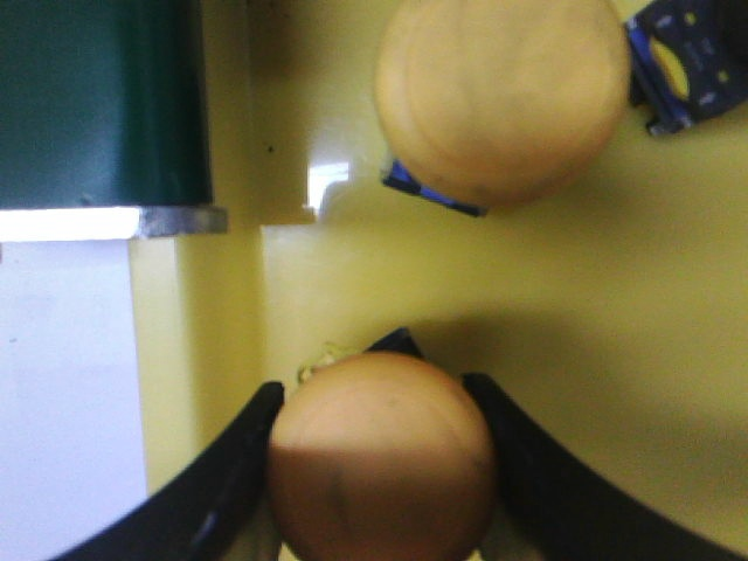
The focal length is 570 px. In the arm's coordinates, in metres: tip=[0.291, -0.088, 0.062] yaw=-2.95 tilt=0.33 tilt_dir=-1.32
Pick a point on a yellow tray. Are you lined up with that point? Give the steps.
Yellow tray: pixel (608, 352)
Where the gripper would land: (384, 424)
Error right in the picture ≈ 0.063 m
Error up in the picture ≈ 0.005 m
Picture right, in the arm's axes = (cos(yaw), sin(yaw)) = (cos(-2.95), sin(-2.95)) = (-0.982, -0.190)
Picture up, in the arm's axes = (-sin(yaw), cos(yaw)) = (0.190, -0.982)
Move = error right · picture right + error up · picture up = 0.063 · (-0.982, -0.190) + 0.005 · (0.190, -0.982) = (-0.061, -0.017) m
Goal = tip + move = (0.291, -0.088) + (-0.061, -0.017) = (0.230, -0.105) m
Distance to move = √((-0.061)² + (-0.017)²) = 0.063 m
Lined up (within 0.02 m)? 0.063 ≥ 0.02, so no
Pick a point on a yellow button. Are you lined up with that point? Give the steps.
Yellow button: pixel (670, 69)
Where the gripper would land: (384, 424)
Error right in the picture ≈ 0.063 m
Error up in the picture ≈ 0.072 m
Picture right, in the arm's axes = (cos(yaw), sin(yaw)) = (cos(-2.95), sin(-2.95)) = (-0.982, -0.190)
Picture up, in the arm's axes = (-sin(yaw), cos(yaw)) = (0.190, -0.982)
Move = error right · picture right + error up · picture up = 0.063 · (-0.982, -0.190) + 0.072 · (0.190, -0.982) = (-0.048, -0.083) m
Goal = tip + move = (0.291, -0.088) + (-0.048, -0.083) = (0.243, -0.171) m
Distance to move = √((-0.048)² + (-0.083)²) = 0.096 m
Lined up (within 0.02 m)? 0.096 ≥ 0.02, so no
